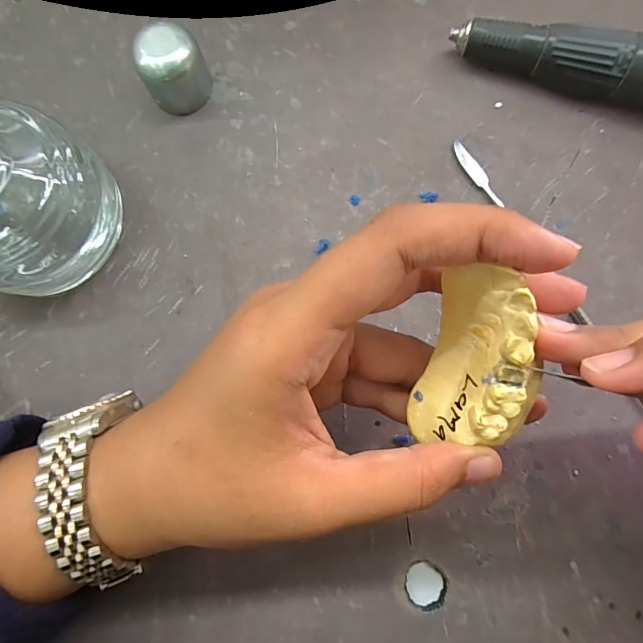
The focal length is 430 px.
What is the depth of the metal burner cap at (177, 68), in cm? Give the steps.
Edges: (152, 22), (192, 113)
Physical size ≈ 4.6 cm
Size in pixels = √((192 − 152)² + (113 − 22)²) = 99 px
Depth = focal length × physical size / size in pixels = 430 × 4.6 / 99 = 20.0 cm
